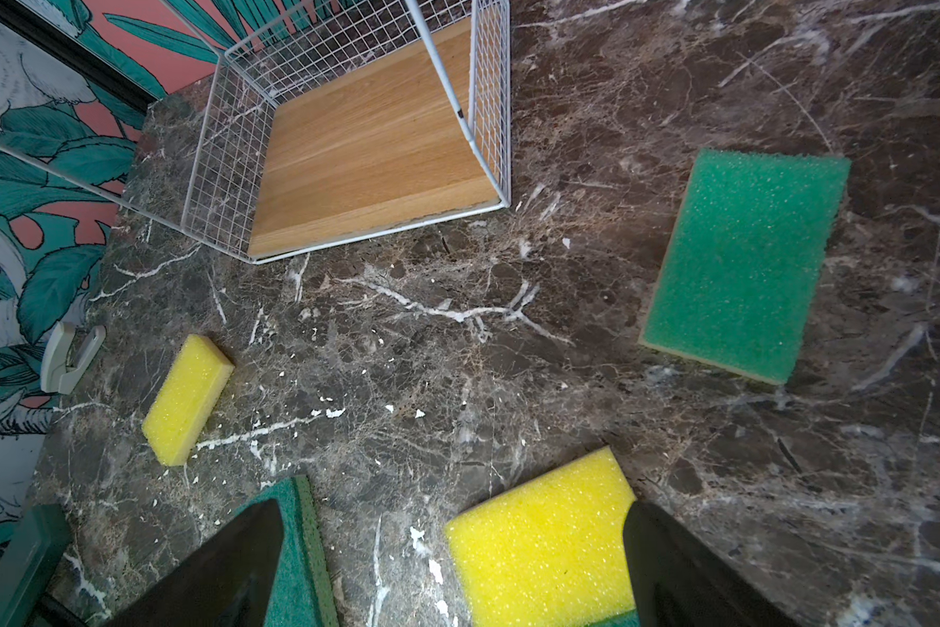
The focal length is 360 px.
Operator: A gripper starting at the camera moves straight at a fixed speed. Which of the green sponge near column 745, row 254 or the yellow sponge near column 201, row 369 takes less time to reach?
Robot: the green sponge
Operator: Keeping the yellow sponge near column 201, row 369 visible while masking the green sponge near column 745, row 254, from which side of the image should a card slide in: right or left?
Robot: right
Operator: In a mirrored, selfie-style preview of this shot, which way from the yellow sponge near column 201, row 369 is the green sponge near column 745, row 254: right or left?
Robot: left
